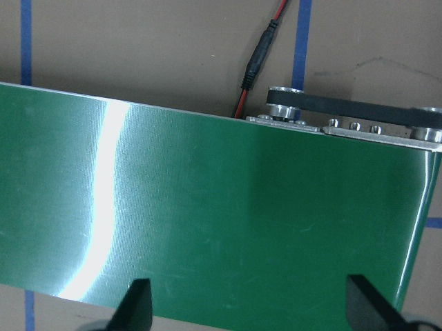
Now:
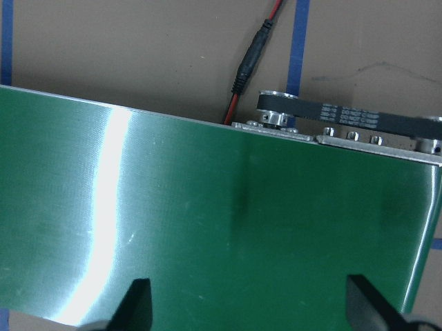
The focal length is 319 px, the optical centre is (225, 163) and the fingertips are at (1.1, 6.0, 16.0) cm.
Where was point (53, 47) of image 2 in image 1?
[70, 49]
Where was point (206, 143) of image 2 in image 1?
[220, 135]
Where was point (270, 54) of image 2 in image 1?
[276, 51]
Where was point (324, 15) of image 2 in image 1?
[325, 15]
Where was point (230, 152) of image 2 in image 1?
[243, 143]
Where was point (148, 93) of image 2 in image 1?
[162, 90]
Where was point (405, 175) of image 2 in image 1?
[402, 160]
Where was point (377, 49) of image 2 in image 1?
[374, 45]
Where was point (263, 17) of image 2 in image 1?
[269, 17]
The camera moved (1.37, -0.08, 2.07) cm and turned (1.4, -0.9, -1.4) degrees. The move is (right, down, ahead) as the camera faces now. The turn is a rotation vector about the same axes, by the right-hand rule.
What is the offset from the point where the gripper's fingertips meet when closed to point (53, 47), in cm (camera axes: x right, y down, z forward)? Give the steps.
Same point in image 1: (70, 49)
Lens distortion: small
Without the rotation = (70, 49) rotated by (-1.4, 0.9, 1.4) degrees = (80, 55)
Disparity in x = 80 - 53 = 27 px
Pixels from centre = 80 - 225 = -145 px
Depth = (focal length * move right - pixels from centre * move ahead) / disparity = (319 * 1.37 - (-145) * 2.07) / 27 = (437.03 - (-300.15)) / 27 = 737.18 / 27 = 27.3 cm
Right of the camera = (x - centre x) * depth / focal length = (53 - 225) * 27.3 / 319 = -14.7 cm
Down from the camera = (y - centre y) * depth / focal length = (47 - 163) * 27.3 / 319 = -9.9 cm
Offset = (right, down, depth) - fingertips = (-14.7, -9.9, 27.3) - (1.1, 6.0, 16.0) = (-15.8, -15.9, 11.3) cm
Would the fingertips close on that exact spot? no
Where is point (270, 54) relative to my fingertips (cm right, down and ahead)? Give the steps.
Same point in image 1: (276, 51)
Lens distortion: small
Without the rotation = (276, 51) rotated by (-1.4, 0.9, 1.4) degrees = (283, 61)
Disparity in x = 283 - 270 = 13 px
Pixels from centre = 283 - 225 = 58 px
Depth = (focal length * move right - pixels from centre * move ahead) / disparity = (319 * 1.37 - 58 * 2.07) / 13 = (437.03 - 120.06) / 13 = 316.97 / 13 = 24.4 cm
Right of the camera = (x - centre x) * depth / focal length = (270 - 225) * 24.4 / 319 = 3.4 cm
Down from the camera = (y - centre y) * depth / focal length = (54 - 163) * 24.4 / 319 = -8.3 cm
Offset = (right, down, depth) - fingertips = (3.4, -8.3, 24.4) - (1.1, 6.0, 16.0) = (2.3, -14.3, 8.4) cm
Would the fingertips close on that exact spot? no
